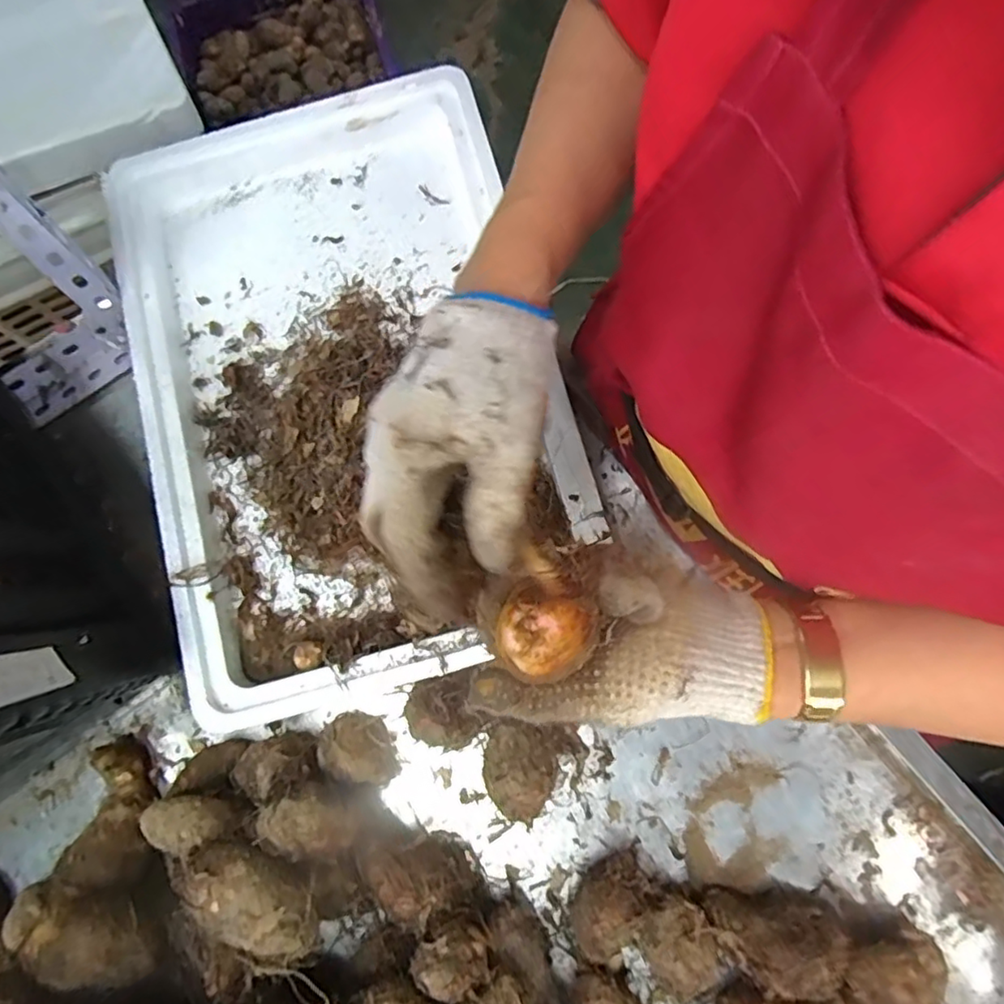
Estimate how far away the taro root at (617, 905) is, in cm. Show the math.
Edges: (635, 848), (584, 958)
True size ≈ 7.7 cm
Apparent size = √((635 - 584)² + (958 - 848)²) = 121 px
Focal length ≈ 610 px
Depth = focal length · true size / apparent size = 610 · 7.7 / 121 = 38.8 cm
